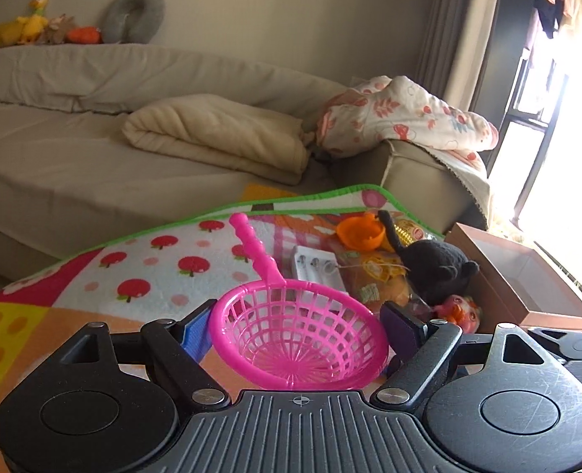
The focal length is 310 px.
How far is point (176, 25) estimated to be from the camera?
102.6 centimetres

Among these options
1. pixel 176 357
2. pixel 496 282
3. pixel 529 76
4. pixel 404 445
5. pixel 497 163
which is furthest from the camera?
pixel 497 163

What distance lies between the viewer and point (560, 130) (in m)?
1.854

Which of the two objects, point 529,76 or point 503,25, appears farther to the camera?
point 529,76

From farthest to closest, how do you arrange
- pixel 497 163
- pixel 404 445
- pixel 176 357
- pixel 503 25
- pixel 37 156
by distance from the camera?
pixel 497 163, pixel 503 25, pixel 37 156, pixel 176 357, pixel 404 445

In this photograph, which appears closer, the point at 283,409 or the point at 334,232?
the point at 283,409

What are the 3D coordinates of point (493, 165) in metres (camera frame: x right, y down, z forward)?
(2.180, -0.754, 2.808)

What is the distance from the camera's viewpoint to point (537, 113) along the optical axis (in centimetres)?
201.4

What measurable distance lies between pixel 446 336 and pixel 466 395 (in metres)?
0.034

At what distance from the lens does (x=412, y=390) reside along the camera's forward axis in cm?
6.3

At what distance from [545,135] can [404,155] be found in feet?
8.702

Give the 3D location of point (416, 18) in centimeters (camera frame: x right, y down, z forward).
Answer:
(52.8, -92.7, 102.0)

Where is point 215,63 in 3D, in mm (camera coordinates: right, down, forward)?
(-267, -603, 957)

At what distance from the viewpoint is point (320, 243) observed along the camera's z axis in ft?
1.267

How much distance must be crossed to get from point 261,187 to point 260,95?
62.2 centimetres

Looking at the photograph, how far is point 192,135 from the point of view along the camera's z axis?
2.162 ft

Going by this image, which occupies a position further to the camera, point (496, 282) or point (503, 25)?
point (503, 25)

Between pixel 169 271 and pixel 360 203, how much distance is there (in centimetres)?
34.6

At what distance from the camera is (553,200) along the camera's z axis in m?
1.961

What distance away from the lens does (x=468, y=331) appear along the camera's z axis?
265mm

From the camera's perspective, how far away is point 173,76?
3.108 feet

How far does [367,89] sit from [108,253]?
64.6 centimetres

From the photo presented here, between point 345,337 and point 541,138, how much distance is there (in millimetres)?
3076
